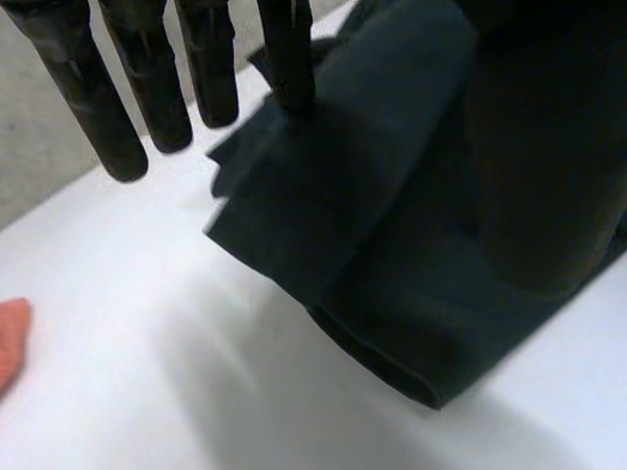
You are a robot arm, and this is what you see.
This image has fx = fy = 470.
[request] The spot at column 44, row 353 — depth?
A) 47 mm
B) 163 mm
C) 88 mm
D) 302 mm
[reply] D)
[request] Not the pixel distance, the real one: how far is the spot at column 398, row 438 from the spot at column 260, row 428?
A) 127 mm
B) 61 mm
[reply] B)
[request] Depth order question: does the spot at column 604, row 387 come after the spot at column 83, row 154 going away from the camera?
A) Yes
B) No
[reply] B)
